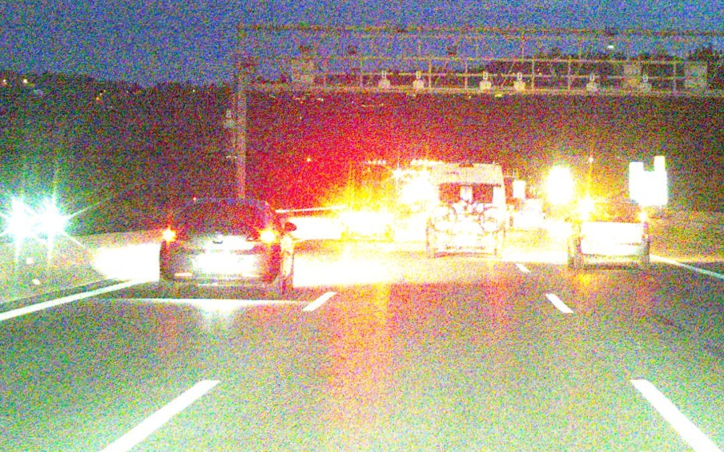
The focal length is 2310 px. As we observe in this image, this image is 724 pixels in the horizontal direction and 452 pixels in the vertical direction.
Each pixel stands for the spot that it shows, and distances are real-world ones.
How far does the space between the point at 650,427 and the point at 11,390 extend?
5.27 m

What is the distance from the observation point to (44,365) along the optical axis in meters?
20.2

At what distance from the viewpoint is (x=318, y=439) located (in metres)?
14.3

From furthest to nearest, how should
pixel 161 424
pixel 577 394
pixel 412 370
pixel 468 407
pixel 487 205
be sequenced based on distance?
pixel 487 205, pixel 412 370, pixel 577 394, pixel 468 407, pixel 161 424

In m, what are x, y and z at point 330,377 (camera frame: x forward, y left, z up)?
(18.85, 0.25, -1.22)

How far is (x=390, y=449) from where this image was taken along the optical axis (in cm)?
1374

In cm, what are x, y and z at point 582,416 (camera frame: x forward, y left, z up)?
(1574, -151, -129)

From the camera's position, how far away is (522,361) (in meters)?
20.8

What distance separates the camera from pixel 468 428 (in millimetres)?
14900

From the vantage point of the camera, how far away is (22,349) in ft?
72.4

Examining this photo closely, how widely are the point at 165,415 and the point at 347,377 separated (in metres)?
3.45

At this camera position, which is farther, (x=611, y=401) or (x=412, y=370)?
(x=412, y=370)

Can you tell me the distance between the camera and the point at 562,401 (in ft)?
55.0

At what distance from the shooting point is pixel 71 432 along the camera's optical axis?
14.5 m

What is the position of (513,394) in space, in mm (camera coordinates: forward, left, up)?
(17406, -1142, -1266)

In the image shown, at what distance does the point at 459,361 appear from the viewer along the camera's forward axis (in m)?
20.8

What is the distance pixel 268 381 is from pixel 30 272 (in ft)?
47.4

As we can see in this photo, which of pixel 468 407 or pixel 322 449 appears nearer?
pixel 322 449

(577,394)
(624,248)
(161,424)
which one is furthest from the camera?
(624,248)

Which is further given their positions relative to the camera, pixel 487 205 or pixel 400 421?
pixel 487 205

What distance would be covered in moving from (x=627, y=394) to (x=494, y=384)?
120 centimetres

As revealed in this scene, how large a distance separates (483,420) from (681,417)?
1390 millimetres

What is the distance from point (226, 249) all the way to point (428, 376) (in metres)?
13.5
